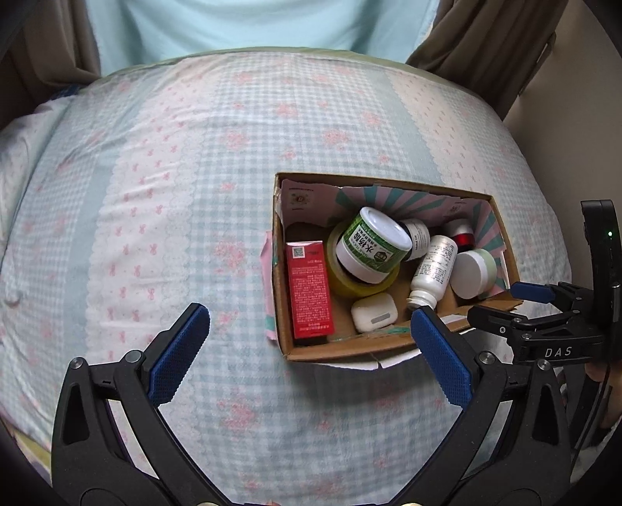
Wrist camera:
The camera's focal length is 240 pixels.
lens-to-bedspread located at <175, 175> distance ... 32 centimetres
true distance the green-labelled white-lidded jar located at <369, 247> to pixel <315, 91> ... 38 centimetres
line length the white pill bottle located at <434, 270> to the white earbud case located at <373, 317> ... 10 centimetres
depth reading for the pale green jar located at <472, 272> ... 27 centimetres
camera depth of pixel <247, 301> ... 27 centimetres
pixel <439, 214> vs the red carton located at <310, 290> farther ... Pixel <439, 214>
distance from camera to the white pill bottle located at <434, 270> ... 27 centimetres
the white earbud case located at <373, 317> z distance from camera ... 26 centimetres
